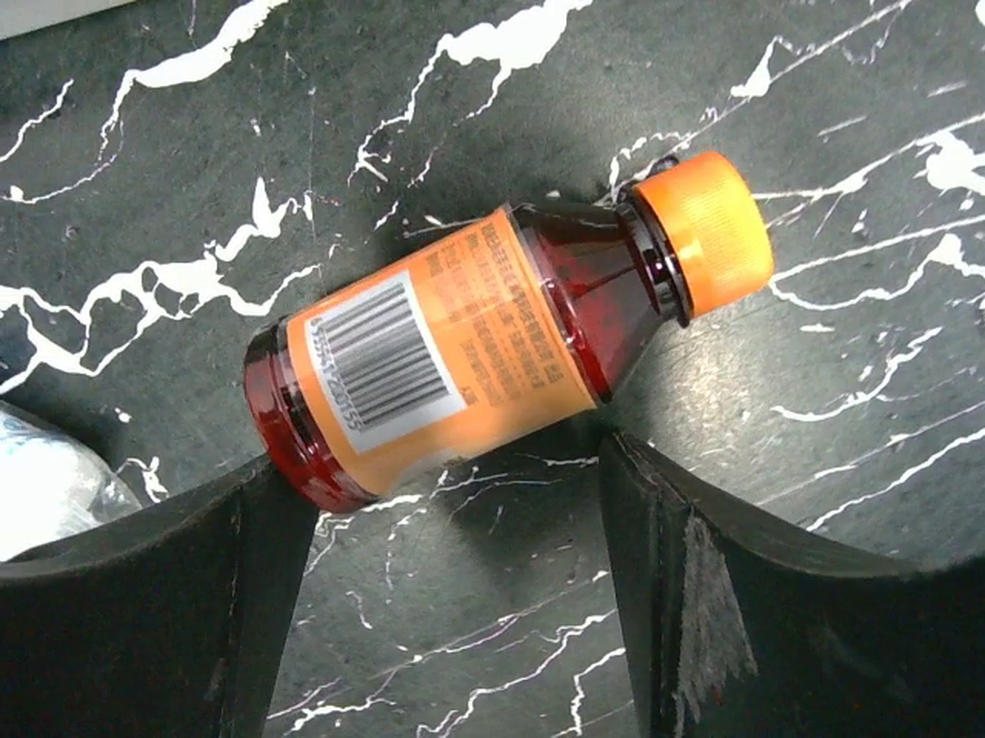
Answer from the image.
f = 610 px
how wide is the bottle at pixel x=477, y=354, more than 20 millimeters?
yep
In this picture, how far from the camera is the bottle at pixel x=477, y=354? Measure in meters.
Its depth is about 0.106 meters.
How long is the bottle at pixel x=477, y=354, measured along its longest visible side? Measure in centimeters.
9.9 centimeters.
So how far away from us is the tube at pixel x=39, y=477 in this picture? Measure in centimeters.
Maybe 14.4 centimeters.
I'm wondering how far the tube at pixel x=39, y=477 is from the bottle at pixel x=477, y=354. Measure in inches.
Somewhere around 4.6 inches.
